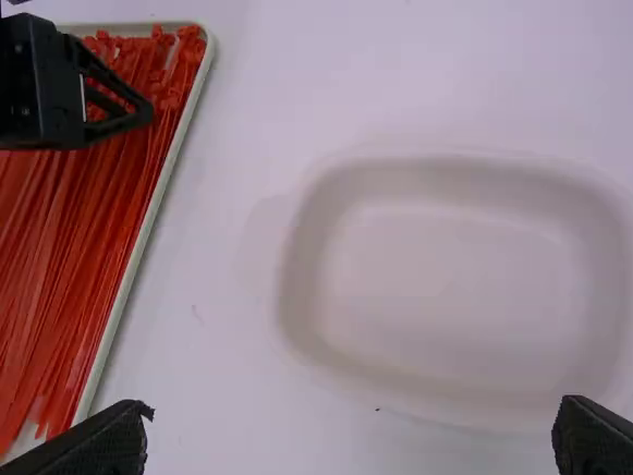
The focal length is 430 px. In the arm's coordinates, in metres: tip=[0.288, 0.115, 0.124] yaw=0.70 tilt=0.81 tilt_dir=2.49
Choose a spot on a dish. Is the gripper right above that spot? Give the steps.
Dish: pixel (458, 282)
Where the gripper would land: (411, 418)
Offset right in the image ~ 0.029 m
Offset up in the image ~ 0.078 m
Image right, in the arm's axes = (cos(yaw), sin(yaw)) = (cos(0.70), sin(0.70)) = (0.765, 0.644)
Image up, in the arm's axes = (-sin(yaw), cos(yaw)) = (-0.644, 0.765)
Move = offset right * image right + offset up * image up = 0.029 * (0.765, 0.644) + 0.078 * (-0.644, 0.765) = (-0.028, 0.078) m
Target = tip + move = (0.288, 0.115) + (-0.028, 0.078) = (0.260, 0.193) m
Length of the move = sqrt((-0.028)**2 + 0.078**2) = 0.083 m
Lined up (within 0.02 m)? 0.083 >= 0.02, so no
